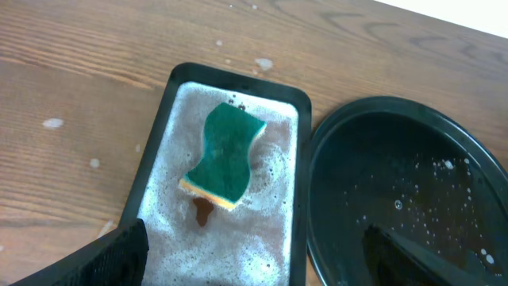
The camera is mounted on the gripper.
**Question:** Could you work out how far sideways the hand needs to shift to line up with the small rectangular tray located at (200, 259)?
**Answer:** 5.8 centimetres left

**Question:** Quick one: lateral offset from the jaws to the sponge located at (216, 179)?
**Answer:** 4.3 centimetres left

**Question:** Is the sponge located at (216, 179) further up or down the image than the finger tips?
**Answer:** up

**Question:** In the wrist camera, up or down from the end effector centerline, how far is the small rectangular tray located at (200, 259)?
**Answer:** 15.5 centimetres down

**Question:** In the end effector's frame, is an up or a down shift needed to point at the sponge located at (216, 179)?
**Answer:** down

